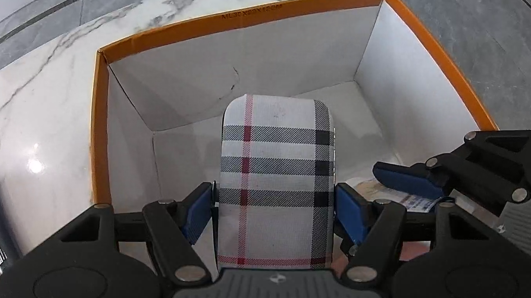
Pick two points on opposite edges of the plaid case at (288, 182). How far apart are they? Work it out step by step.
Physical span ≈ 5.4 cm
Endpoints: (220, 181), (333, 184)
Span in pixels = √((333 - 220)² + (184 - 181)²) = 113 px
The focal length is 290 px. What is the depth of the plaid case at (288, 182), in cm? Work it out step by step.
Distance from the camera = focal length × physical span / span in pixels = 290 × 5.4 / 113 = 13.9 cm
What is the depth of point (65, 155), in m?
0.23
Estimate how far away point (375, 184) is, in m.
0.18
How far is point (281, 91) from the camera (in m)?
0.26
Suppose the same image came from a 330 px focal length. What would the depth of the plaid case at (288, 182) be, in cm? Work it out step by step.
Distance from the camera = focal length × physical span / span in pixels = 330 × 5.4 / 113 = 15.8 cm
